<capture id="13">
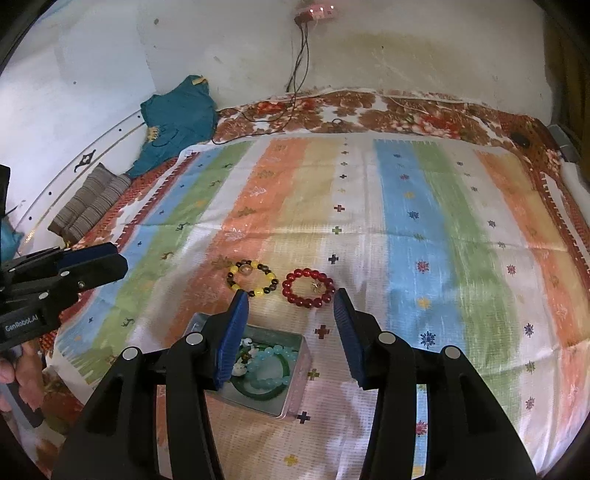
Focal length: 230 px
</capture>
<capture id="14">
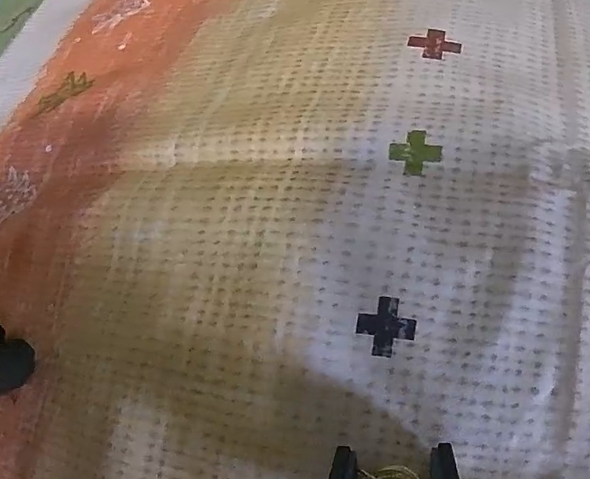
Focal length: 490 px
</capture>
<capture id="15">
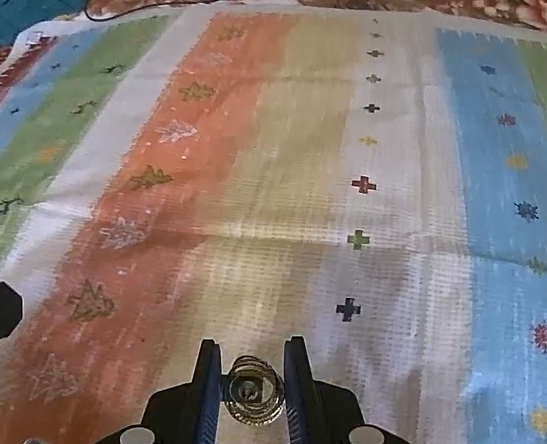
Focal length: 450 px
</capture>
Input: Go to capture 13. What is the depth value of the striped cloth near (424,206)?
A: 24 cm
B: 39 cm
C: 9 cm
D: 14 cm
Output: B
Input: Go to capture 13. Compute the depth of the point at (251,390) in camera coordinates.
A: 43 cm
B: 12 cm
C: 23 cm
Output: C
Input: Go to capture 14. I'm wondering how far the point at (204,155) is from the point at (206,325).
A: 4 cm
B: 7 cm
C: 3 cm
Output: B
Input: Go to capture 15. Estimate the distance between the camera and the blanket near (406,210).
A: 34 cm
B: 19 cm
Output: A
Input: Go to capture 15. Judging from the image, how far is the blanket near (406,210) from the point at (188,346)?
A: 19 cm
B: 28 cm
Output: A
